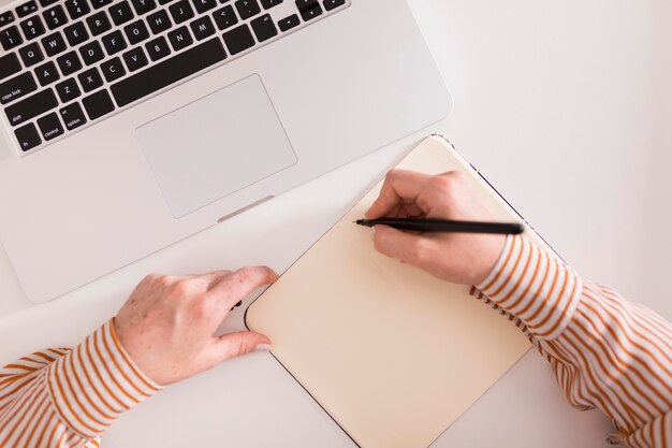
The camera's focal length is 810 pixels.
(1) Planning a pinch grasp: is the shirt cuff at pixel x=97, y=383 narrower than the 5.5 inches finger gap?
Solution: Yes.
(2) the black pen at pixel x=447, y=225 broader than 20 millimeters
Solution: No.
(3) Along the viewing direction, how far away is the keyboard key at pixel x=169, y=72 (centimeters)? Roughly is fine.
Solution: 63
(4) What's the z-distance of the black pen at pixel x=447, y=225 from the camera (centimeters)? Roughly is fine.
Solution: 57
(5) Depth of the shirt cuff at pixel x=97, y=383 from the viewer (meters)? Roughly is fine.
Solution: 0.60
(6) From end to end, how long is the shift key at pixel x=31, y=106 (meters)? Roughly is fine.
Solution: 0.04
